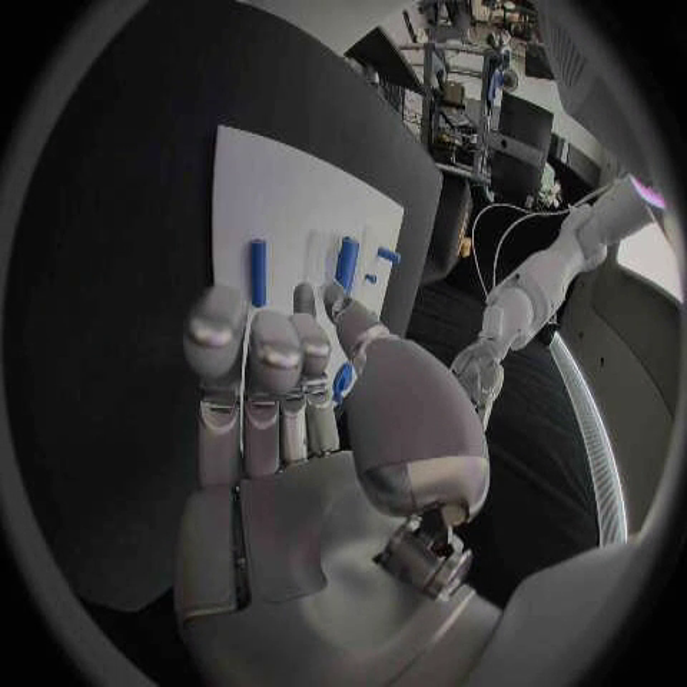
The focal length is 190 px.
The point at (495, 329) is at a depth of 26.3 cm.
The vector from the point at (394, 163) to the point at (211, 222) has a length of 31.5 cm.
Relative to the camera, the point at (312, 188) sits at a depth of 18.0 cm.
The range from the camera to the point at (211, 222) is 12.1 cm.
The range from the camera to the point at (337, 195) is 21.0 cm.
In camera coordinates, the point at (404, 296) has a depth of 63.7 cm.
